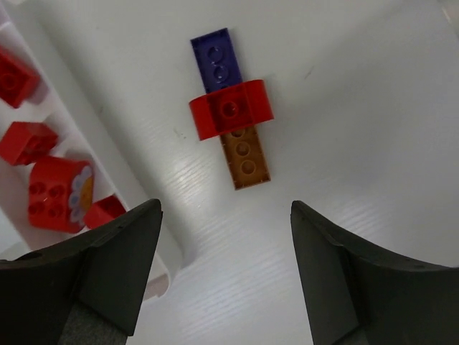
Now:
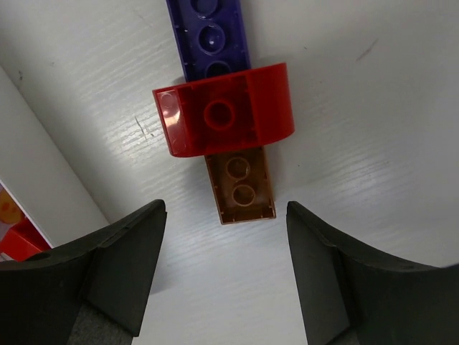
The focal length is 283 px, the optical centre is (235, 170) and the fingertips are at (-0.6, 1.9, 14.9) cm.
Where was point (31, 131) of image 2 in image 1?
[106, 141]
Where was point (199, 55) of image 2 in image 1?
[214, 84]
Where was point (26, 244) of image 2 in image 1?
[103, 216]
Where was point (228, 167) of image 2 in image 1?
[236, 148]
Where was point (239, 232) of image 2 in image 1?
[248, 195]
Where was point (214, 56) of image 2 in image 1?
[222, 83]
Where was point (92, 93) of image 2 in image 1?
[145, 116]
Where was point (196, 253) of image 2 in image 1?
[217, 220]
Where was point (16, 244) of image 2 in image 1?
[95, 217]
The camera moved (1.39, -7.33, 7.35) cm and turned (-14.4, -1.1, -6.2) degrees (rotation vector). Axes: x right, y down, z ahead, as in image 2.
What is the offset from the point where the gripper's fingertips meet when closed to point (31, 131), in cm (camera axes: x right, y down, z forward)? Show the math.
Same point in image 1: (106, 141)
Lens distortion: small
Corrected for the turn = (106, 141) rotated by (14.4, 1.1, 6.2) degrees = (112, 52)
Parallax in x = 112 - 31 = 81 px
Pixels from centre = 112 - 235 = -123 px
Depth = (focal length * move right - pixels from centre * move ahead) / parallax = (283 * 1.39 - (-123) * 7.35) / 81 = (393.37 - (-904.05)) / 81 = 1297.42 / 81 = 16.0 cm
Right of the camera: about -11.8 cm
Down from the camera: about -2.3 cm
From the fingertips = (right, down, depth) - fingertips = (-11.8, -2.3, 16.0) - (-0.6, 1.9, 14.9) = (-11.2, -4.2, 1.1) cm
Would closing now pinch that exact spot? no
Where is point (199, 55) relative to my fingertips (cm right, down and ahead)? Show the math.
Same point in image 1: (214, 84)
Lens distortion: small
Corrected for the turn = (214, 84) rotated by (14.4, 1.1, 6.2) degrees = (232, -4)
Parallax in y = -4 - 55 = -59 px
Pixels from centre = -4 - 170 = -174 px
Depth = (focal length * move down - pixels from centre * move ahead) / parallax = (283 * (-7.33) - (-174) * 7.35) / (-59) = (-2074.39 - (-1278.9)) / (-59) = -795.49 / (-59) = 13.5 cm
Right of the camera = (x - centre x) * depth / focal length = (199 - 235) * 13.5 / 283 = -1.7 cm
Down from the camera = (y - centre y) * depth / focal length = (55 - 170) * 13.5 / 283 = -5.5 cm
From the fingertips = (right, down, depth) - fingertips = (-1.7, -5.5, 13.5) - (-0.6, 1.9, 14.9) = (-1.1, -7.4, -1.4) cm
Would closing now pinch that exact spot? no
